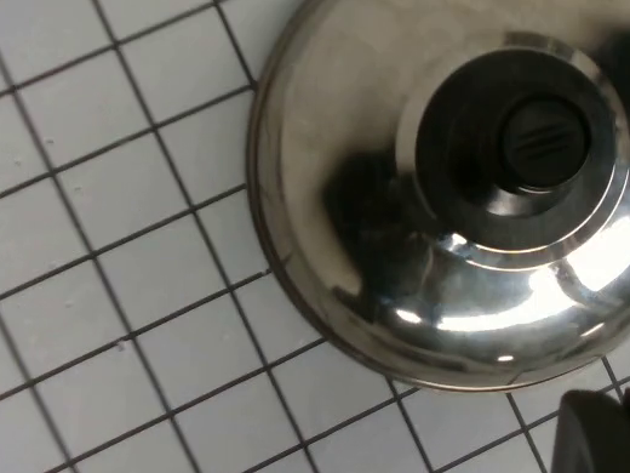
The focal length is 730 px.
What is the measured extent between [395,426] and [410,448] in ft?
0.039

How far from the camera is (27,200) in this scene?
31.0 centimetres

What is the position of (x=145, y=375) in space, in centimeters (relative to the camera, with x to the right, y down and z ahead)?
(-7.2, 5.9, 31.3)

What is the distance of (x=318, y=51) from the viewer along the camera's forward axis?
299 millimetres

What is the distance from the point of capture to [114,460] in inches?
12.28

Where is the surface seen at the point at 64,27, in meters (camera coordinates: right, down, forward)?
(-0.103, -0.086, 0.311)

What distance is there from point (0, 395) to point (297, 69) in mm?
182

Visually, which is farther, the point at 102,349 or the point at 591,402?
the point at 102,349

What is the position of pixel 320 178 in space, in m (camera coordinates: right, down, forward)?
(0.002, -0.023, 0.297)

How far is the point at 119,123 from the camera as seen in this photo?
1.028 ft

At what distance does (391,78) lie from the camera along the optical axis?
0.970 ft

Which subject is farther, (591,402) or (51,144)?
(51,144)

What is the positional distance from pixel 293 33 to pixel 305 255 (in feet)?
0.301

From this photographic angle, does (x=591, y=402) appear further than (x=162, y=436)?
No

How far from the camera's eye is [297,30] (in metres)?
0.307

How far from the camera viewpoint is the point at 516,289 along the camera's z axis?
0.296m

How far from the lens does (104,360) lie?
1.022 ft

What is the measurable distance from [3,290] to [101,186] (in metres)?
0.059

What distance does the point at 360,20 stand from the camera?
0.299m

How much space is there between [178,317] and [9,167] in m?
0.092

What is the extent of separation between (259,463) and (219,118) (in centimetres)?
15.0
